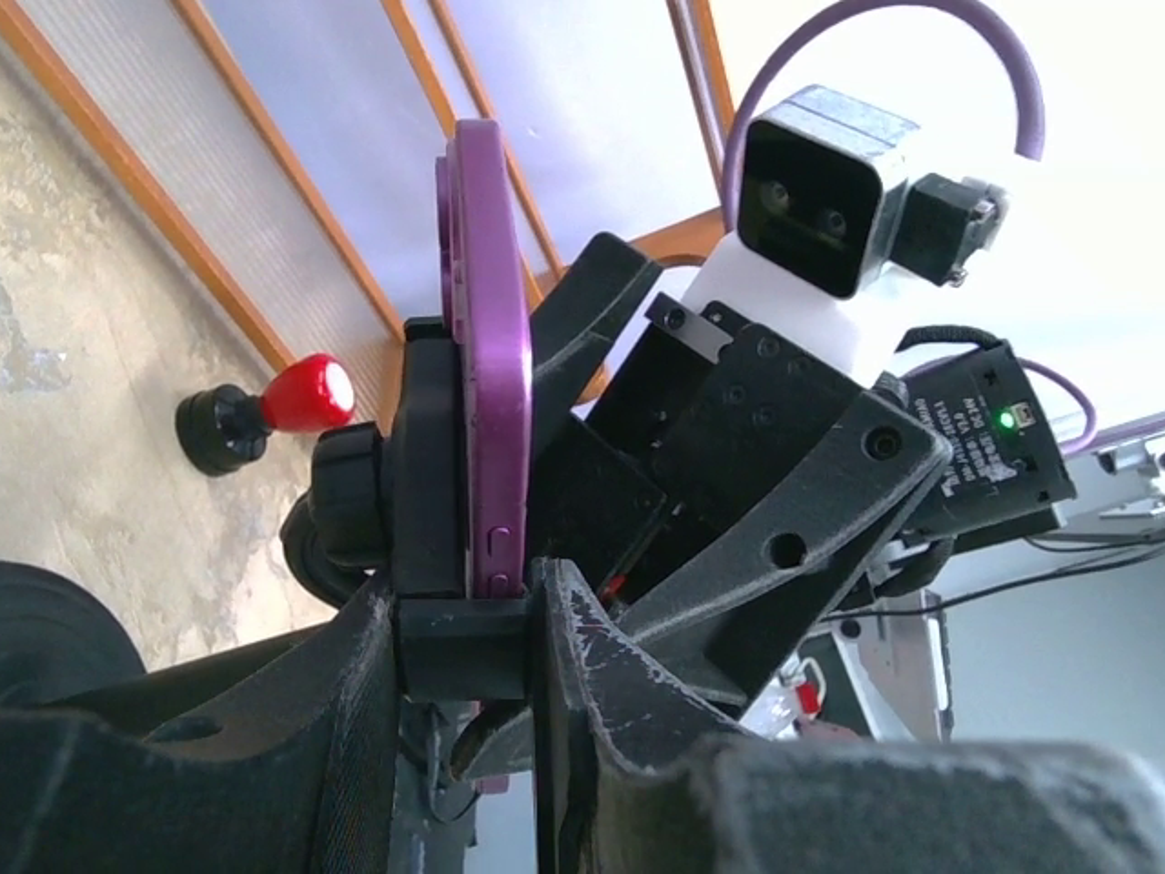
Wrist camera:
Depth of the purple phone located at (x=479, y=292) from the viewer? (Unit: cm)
9.9 centimetres
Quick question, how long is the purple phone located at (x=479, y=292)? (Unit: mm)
72 millimetres
